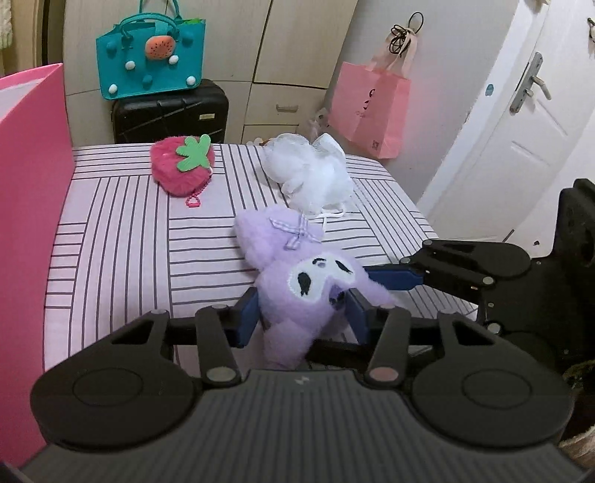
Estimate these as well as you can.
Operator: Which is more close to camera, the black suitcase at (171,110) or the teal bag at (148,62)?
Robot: The teal bag
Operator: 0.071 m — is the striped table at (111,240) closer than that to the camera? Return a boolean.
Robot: False
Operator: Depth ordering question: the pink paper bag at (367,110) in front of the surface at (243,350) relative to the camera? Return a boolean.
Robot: False
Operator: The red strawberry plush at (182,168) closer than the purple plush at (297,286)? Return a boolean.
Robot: False
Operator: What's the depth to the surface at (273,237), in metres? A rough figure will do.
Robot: 0.17 m
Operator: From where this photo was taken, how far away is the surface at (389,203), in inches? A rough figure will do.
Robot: 12 in
